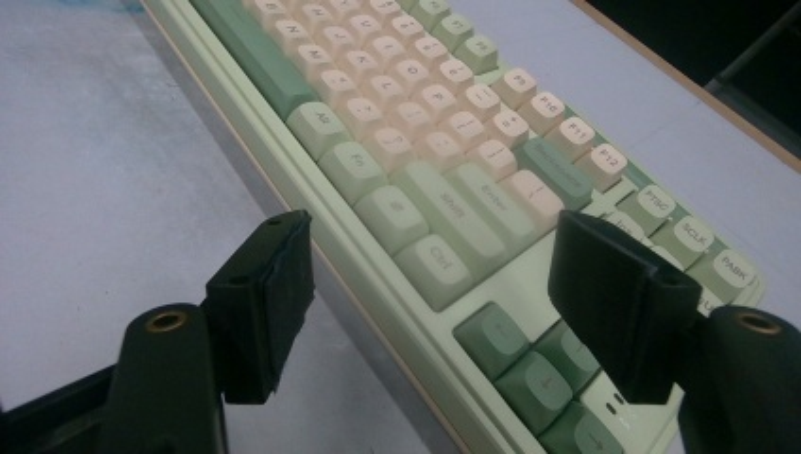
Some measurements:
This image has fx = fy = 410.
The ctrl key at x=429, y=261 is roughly 2 cm across.
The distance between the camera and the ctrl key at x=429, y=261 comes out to 13 cm.
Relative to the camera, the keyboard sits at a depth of 17 cm.
